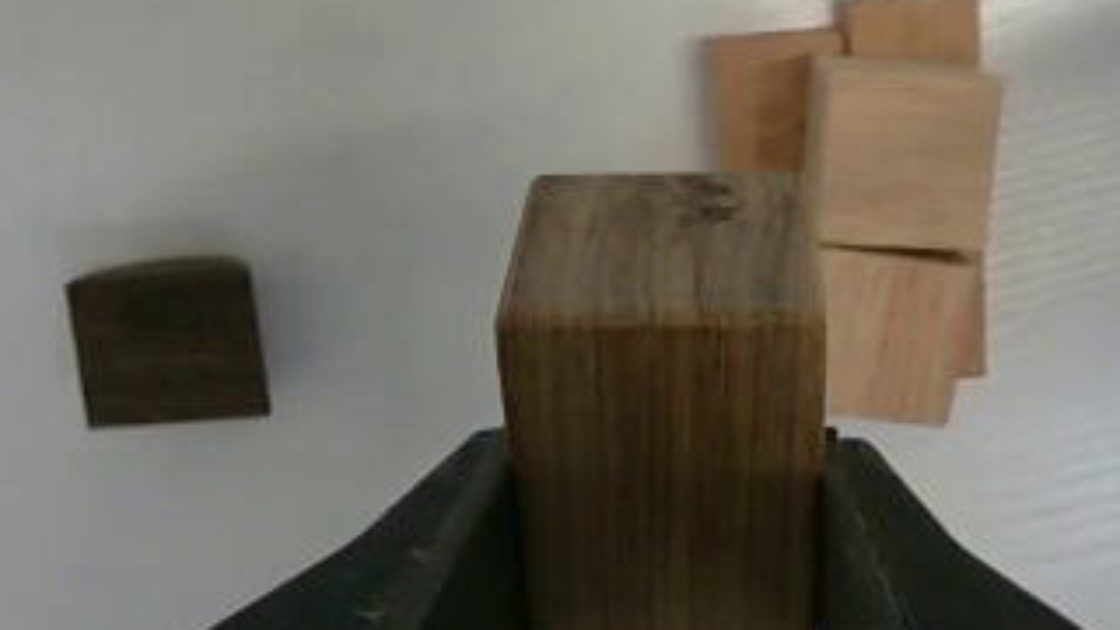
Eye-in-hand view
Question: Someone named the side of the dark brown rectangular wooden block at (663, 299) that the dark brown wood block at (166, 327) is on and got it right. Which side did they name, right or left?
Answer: left

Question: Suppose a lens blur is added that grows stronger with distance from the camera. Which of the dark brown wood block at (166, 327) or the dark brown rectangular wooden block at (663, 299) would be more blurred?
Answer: the dark brown wood block

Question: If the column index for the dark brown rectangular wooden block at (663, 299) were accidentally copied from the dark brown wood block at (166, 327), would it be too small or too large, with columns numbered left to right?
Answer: too small

